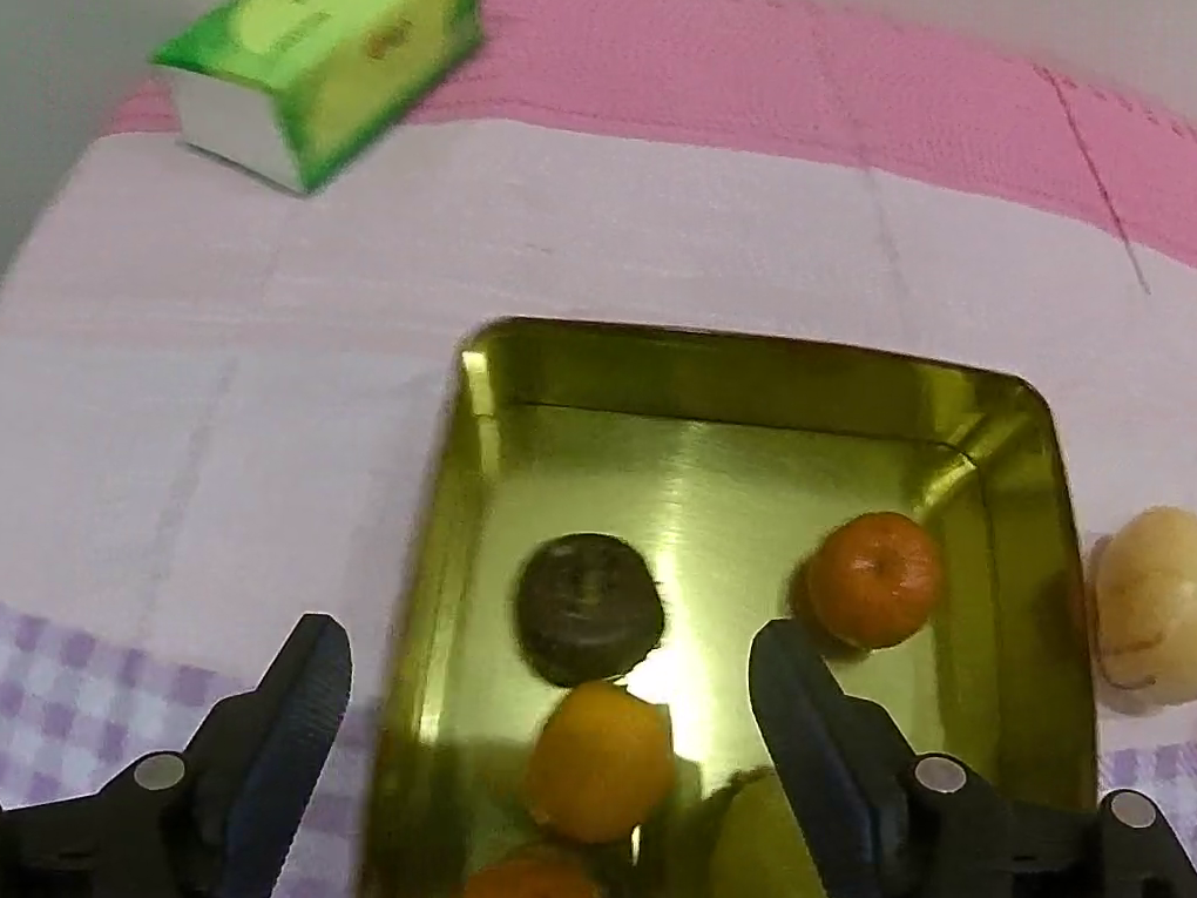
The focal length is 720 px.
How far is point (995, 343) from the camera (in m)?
0.246
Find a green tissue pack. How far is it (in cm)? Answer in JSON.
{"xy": [292, 74], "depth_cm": 24.3}
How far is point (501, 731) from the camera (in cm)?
18.9
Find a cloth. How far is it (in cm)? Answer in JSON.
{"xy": [188, 419], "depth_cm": 23.8}
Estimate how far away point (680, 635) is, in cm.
20.0
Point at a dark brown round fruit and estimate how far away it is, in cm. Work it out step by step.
Position in the image: (592, 615)
Opposite edges: (515, 622), (658, 593)
Size in pixels = sqrt((658 - 515)^2 + (622 - 593)^2) = 146 px
Physical size: about 3.8 cm
Depth = focal length * physical size / size in pixels = 720 * 3.8 / 146 = 18.7 cm
